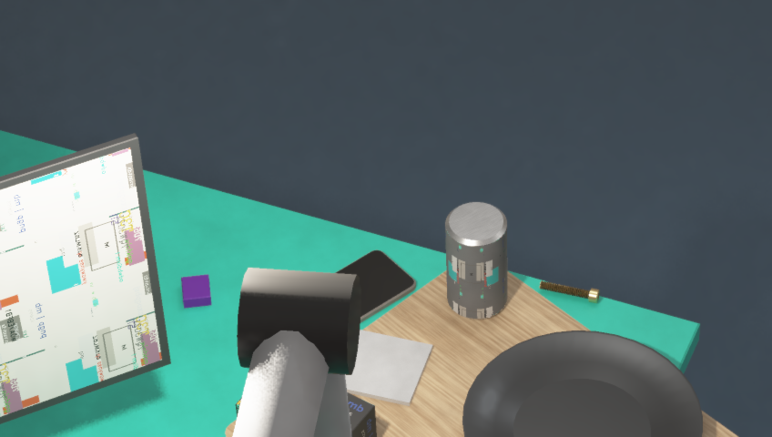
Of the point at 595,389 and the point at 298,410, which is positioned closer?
the point at 298,410

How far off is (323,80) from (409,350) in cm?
166.5

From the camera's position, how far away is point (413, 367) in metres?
2.646

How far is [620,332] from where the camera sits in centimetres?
267.9

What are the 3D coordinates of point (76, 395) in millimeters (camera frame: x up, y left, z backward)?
(-176, 307, -2454)

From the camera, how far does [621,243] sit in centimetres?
397.4

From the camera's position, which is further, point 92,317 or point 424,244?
point 424,244

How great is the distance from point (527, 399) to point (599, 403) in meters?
0.076

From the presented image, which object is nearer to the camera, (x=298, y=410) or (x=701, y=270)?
(x=298, y=410)

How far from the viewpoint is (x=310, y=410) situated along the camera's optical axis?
6.192ft

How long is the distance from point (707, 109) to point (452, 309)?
1.583m

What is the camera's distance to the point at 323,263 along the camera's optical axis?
276.9cm

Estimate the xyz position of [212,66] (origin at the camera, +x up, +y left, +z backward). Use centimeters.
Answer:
(26.6, 30.2, -431.6)

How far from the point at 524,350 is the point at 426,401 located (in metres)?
0.119

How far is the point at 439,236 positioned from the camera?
4.000 metres

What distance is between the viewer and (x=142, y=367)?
8.098 ft

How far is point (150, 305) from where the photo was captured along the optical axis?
7.922 ft
